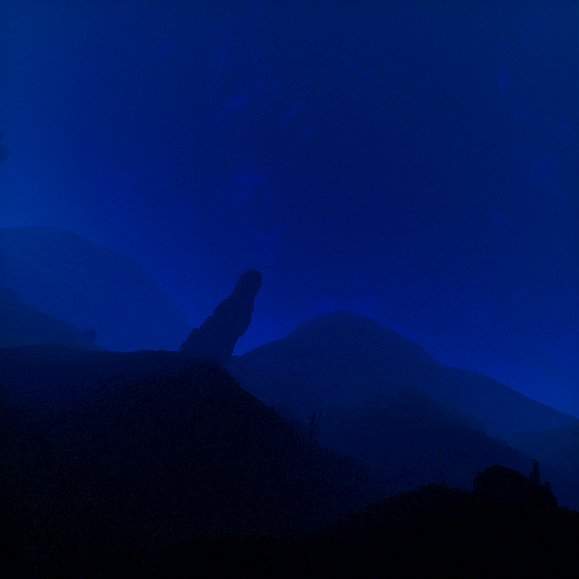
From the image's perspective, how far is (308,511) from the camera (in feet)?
83.1

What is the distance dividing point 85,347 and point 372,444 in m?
76.9

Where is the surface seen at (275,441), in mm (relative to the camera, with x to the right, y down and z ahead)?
(-1471, 15899, 30375)

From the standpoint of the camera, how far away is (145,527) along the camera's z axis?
16453mm

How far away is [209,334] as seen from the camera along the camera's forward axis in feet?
220

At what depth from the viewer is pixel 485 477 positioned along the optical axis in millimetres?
17781

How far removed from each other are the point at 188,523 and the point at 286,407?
3714 cm

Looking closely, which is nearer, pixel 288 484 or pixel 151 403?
pixel 288 484

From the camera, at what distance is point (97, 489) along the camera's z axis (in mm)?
18953

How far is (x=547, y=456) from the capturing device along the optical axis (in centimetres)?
5278

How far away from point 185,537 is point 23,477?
9801mm

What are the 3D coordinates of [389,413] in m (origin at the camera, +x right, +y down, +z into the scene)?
(18.61, 23.16, 53.91)

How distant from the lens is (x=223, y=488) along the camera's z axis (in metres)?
23.0

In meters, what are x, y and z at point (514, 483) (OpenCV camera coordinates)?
(12.72, 10.98, 16.38)

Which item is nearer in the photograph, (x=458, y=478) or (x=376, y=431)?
(x=458, y=478)

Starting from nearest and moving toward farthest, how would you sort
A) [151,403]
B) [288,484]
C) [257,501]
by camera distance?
[257,501]
[288,484]
[151,403]

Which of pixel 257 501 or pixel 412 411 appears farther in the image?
pixel 412 411

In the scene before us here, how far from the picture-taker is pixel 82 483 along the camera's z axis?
18.7m

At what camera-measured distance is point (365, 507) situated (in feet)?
62.2

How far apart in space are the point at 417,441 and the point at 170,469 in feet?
128

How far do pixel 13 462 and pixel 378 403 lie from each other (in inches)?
2398

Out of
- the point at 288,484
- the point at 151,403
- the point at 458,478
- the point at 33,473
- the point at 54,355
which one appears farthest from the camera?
the point at 54,355

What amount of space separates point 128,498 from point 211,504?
18.9 ft
